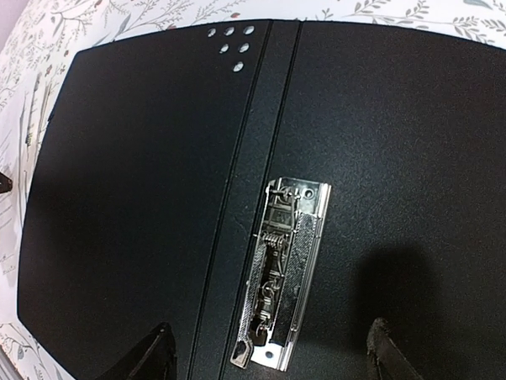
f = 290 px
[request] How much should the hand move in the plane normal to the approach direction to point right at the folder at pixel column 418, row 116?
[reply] 8 centimetres right / 7 centimetres up
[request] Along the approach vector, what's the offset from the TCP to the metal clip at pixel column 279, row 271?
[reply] 5 centimetres
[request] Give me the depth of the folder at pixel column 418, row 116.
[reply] 13 centimetres
